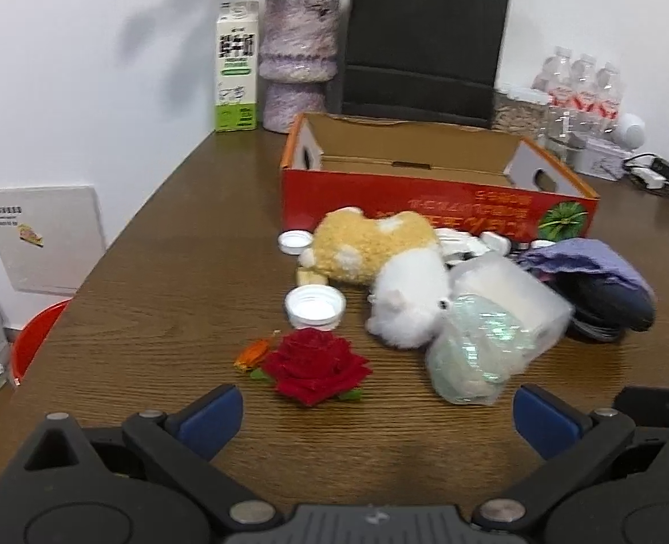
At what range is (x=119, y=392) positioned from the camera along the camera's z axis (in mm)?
248

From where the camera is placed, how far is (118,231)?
96.0cm

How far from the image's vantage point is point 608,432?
77mm

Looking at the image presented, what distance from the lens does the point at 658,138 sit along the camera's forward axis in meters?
0.756

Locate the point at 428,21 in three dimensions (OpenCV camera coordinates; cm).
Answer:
(14.1, -40.6, 59.5)

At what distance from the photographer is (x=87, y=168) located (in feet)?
2.845

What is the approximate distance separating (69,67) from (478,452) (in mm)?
1012

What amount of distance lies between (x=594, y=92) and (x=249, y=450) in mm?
869

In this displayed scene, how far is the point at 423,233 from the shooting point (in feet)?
1.060

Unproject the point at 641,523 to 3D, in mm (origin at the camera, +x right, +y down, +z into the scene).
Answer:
(46, 39, 44)

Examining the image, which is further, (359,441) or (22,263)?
(22,263)

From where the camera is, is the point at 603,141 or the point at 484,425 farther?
the point at 603,141

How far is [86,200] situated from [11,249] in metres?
0.361

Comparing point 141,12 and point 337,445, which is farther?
point 141,12

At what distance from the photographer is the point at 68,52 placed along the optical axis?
0.713 meters

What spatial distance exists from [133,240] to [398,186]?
26.8 centimetres

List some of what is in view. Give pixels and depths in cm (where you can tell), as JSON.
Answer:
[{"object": "black paper bag", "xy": [423, 39], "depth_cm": 61.2}, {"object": "milk carton", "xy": [237, 68], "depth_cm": 66.1}, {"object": "shiny crumpled bag", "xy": [471, 351], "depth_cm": 23.3}, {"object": "clear plastic tub", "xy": [509, 294]}, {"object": "open red cardboard box", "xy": [428, 200], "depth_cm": 39.0}, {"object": "white lid", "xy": [315, 306], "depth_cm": 30.5}]

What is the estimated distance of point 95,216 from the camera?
92.9 centimetres
